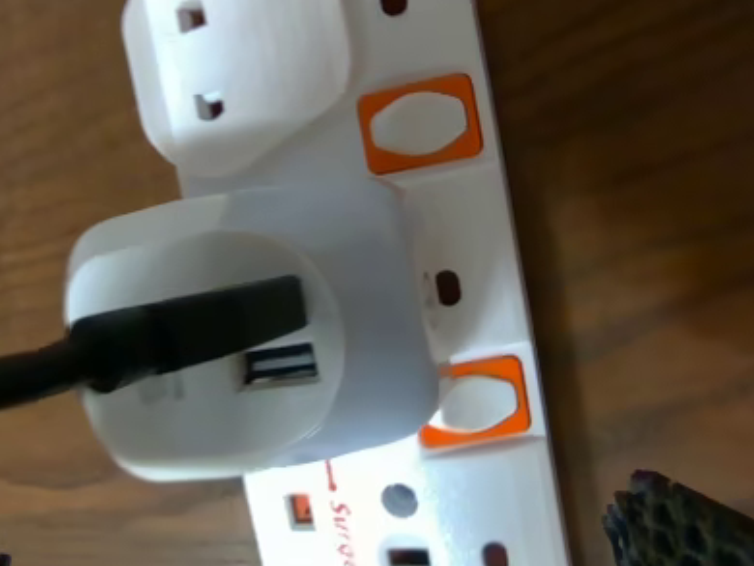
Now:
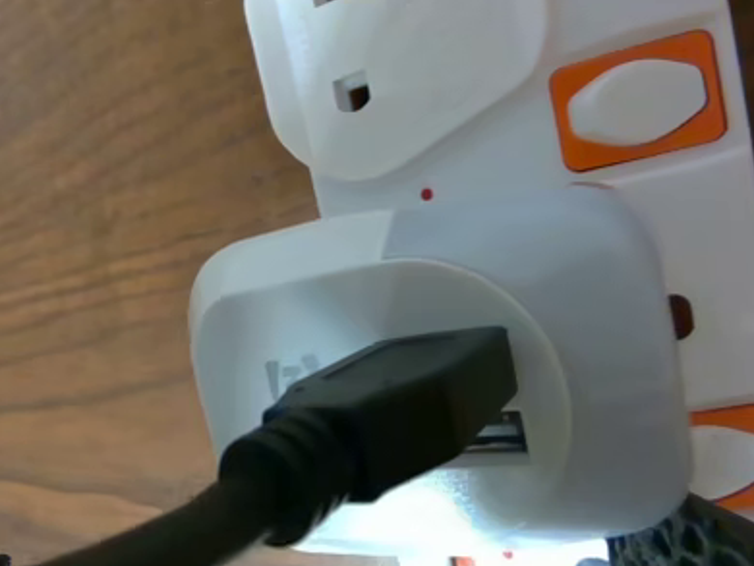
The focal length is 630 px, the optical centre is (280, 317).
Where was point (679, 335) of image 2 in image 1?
[445, 301]
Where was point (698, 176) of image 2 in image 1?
[463, 182]
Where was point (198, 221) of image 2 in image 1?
[85, 216]
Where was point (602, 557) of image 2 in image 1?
[402, 482]
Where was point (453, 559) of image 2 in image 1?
[292, 497]
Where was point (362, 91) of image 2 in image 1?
[218, 105]
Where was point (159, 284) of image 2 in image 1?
[48, 274]
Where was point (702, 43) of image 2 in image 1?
[464, 83]
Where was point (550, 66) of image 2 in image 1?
[356, 93]
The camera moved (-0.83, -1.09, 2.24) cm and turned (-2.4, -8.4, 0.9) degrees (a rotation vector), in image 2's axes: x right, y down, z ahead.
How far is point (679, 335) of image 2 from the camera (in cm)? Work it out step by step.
Same point in image 1: (445, 301)
Lens distortion: small
Corrected for the turn = (445, 301) rotated by (2.4, 8.4, -0.9) degrees = (548, 270)
Disparity in x = 548 − 679 = -131 px
Pixels from centre = 548 − 280 = 268 px
Depth = (focal length × move right − pixels from centre × move ahead) / disparity = (630 × (-0.83) − 268 × 2.24) / (-131) = (-522.9 − 600.32) / (-131) = -1123.22 / (-131) = 8.6 cm
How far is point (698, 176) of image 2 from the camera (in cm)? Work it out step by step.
Same point in image 1: (463, 182)
Lens distortion: small
Corrected for the turn = (463, 182) rotated by (2.4, 8.4, -0.9) degrees = (568, 142)
Disparity in x = 568 − 698 = -130 px
Pixels from centre = 568 − 280 = 288 px
Depth = (focal length × move right − pixels from centre × move ahead) / disparity = (630 × (-0.83) − 288 × 2.24) / (-130) = (-522.9 − 645.12) / (-130) = -1168.02 / (-130) = 9.0 cm
